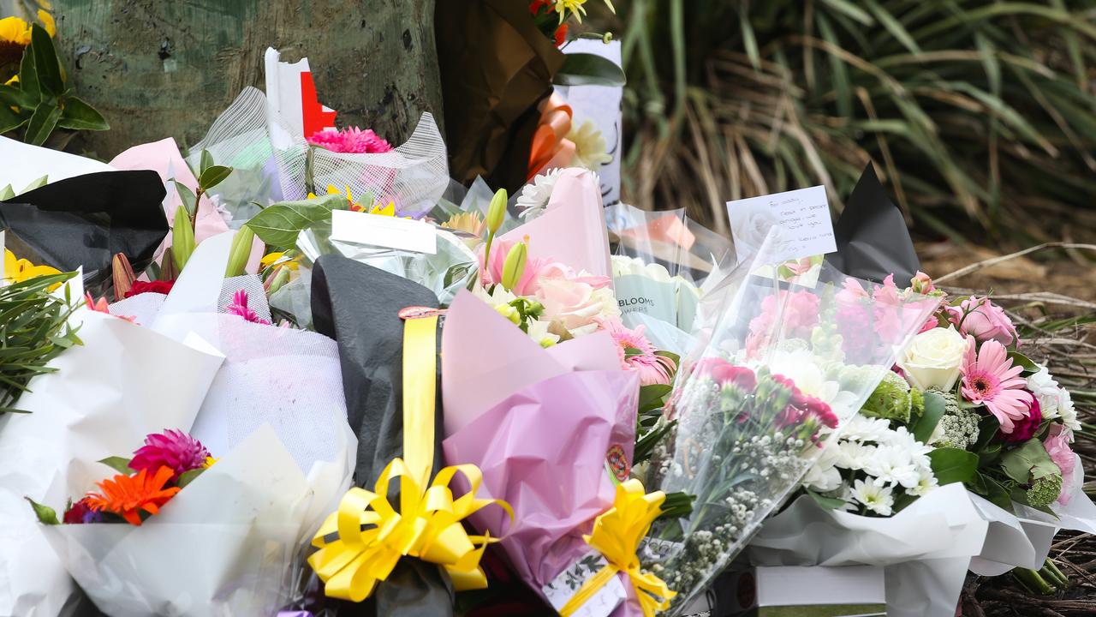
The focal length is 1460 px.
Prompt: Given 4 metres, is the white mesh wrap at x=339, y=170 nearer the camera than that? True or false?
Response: True.

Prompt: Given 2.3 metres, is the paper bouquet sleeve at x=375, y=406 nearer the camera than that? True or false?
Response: True.

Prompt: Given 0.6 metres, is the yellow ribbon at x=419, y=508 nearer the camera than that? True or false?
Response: False.

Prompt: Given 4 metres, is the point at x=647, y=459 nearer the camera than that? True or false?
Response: True.

